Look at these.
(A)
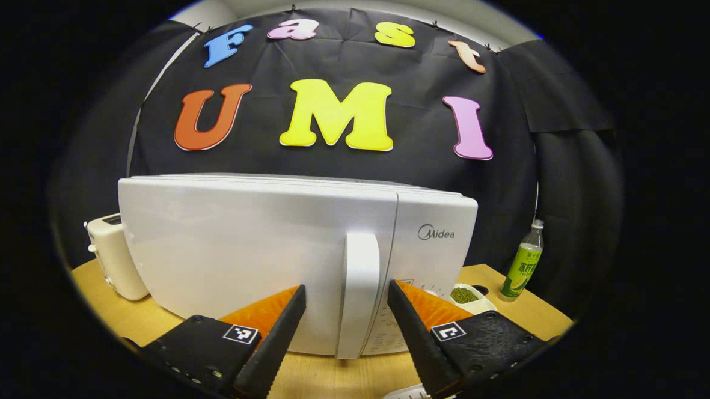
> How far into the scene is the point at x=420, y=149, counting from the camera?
542 mm
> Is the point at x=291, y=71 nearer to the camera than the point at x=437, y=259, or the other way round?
the point at x=437, y=259
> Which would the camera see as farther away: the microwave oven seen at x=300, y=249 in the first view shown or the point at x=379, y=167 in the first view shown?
the point at x=379, y=167 in the first view shown
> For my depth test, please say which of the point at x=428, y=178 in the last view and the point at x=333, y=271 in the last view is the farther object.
the point at x=428, y=178 in the last view
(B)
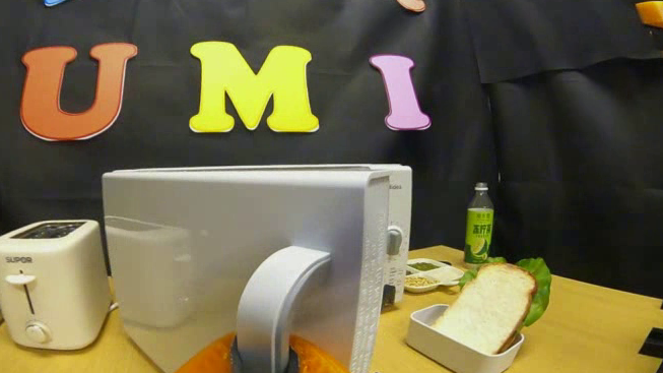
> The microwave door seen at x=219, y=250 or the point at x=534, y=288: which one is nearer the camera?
the microwave door seen at x=219, y=250
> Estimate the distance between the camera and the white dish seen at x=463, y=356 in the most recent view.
283 mm
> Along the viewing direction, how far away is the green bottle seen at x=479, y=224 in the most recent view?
638 mm
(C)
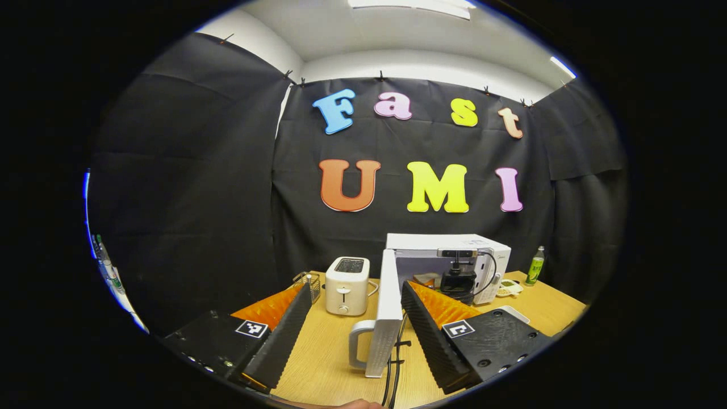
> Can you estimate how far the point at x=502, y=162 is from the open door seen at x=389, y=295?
1059 mm
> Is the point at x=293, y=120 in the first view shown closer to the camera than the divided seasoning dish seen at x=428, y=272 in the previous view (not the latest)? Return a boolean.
true
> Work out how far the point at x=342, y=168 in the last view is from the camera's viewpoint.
892 mm
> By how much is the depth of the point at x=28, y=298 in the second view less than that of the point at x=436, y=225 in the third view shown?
633 mm
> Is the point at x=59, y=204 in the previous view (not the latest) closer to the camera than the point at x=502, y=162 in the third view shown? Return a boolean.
true
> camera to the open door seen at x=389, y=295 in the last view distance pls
218 mm
